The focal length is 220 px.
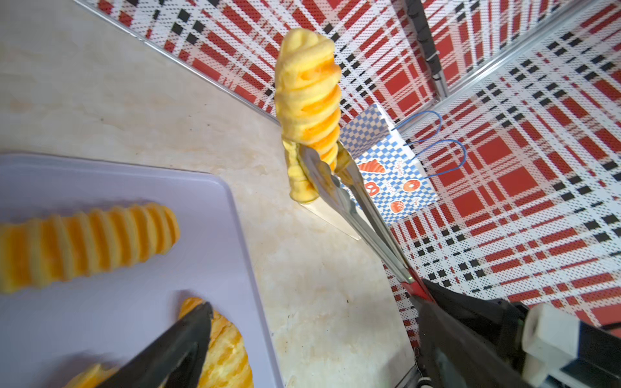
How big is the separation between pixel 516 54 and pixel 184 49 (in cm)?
98.9

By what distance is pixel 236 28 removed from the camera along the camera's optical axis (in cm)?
50.6

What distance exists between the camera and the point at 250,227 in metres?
0.42

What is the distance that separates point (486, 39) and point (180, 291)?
98.6 centimetres

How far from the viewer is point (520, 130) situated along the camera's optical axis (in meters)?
0.68

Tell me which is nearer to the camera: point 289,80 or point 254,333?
point 289,80

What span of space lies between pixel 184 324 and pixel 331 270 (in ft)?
1.66

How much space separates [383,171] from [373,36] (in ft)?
1.17

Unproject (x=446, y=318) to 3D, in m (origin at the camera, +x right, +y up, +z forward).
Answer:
(0.049, -0.044, 0.081)

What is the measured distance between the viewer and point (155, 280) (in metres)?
0.27

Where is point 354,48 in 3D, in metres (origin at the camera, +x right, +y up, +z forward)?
(0.110, 0.374, 0.611)

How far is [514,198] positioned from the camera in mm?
659

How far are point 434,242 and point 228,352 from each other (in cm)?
73.4

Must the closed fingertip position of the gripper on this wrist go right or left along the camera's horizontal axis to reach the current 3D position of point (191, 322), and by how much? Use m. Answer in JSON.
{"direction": "left", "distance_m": 0.045}

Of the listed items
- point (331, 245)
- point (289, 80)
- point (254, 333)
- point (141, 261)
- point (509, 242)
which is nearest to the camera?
point (289, 80)

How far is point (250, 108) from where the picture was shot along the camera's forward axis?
0.63 m

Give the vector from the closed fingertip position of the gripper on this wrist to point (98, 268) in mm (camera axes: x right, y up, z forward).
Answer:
(-216, -21, 124)

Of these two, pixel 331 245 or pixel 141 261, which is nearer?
pixel 141 261

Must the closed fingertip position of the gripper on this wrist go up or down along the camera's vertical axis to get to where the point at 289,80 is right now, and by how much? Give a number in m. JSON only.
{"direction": "up", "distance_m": 0.118}

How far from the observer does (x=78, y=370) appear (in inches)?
7.85

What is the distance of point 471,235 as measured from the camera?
27.84 inches

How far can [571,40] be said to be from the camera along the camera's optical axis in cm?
64.7

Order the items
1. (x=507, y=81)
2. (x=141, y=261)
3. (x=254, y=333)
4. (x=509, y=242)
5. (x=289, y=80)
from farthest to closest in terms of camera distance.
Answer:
1. (x=507, y=81)
2. (x=509, y=242)
3. (x=254, y=333)
4. (x=141, y=261)
5. (x=289, y=80)

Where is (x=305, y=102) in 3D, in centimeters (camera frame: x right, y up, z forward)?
(-0.6, 5.5, 14.5)

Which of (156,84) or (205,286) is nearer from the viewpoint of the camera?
(205,286)

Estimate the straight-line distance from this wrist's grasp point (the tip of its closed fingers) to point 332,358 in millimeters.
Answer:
427

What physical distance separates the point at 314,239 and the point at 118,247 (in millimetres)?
397
